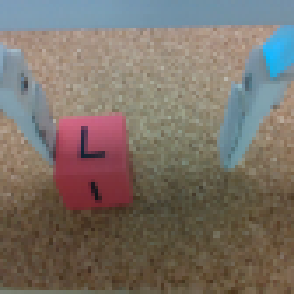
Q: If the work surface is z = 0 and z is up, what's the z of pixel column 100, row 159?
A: Its height is 1.4 in.
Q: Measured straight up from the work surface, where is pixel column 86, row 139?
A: It's 1.4 in up.
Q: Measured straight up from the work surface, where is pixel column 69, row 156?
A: It's 1.4 in up.
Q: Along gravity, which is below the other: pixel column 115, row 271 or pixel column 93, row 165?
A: It's pixel column 115, row 271.
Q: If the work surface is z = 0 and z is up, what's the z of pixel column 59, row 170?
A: Its height is 1.4 in.
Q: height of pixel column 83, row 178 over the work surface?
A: It's 1.2 in up.
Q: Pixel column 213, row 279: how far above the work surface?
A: Its height is 0.0 in.
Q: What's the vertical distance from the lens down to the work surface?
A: It's 7.0 in up.
